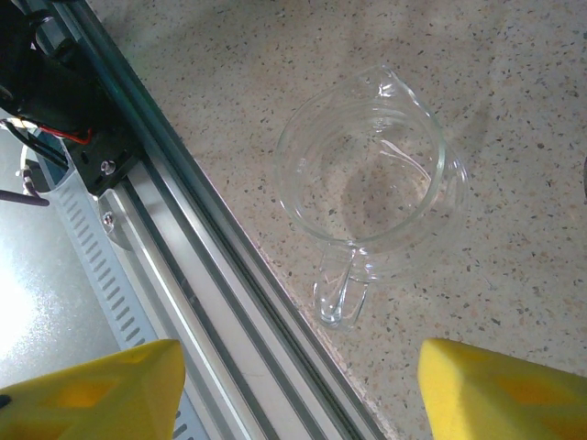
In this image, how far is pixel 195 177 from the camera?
314 millimetres

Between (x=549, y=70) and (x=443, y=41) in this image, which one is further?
(x=443, y=41)

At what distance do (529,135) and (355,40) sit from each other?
144 mm

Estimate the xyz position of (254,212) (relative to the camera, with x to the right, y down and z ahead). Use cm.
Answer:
(-3.2, -0.9, 28.5)

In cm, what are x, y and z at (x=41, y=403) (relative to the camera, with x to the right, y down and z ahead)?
(-4.5, 3.2, 6.3)

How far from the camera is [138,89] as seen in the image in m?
0.361

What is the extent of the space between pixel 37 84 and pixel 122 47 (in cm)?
11.4

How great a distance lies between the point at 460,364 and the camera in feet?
0.240

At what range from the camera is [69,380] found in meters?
0.070

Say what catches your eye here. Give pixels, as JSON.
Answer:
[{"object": "glass pitcher", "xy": [362, 183]}]

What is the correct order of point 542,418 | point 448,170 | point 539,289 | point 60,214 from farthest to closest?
point 60,214 > point 448,170 > point 539,289 > point 542,418

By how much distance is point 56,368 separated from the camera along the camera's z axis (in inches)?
13.14

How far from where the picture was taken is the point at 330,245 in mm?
257

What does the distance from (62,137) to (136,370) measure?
35.5cm

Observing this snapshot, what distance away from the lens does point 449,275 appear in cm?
22.5

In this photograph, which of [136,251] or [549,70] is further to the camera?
[136,251]

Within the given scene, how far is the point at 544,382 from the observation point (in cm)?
6.8

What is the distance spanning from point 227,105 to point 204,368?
0.718 feet
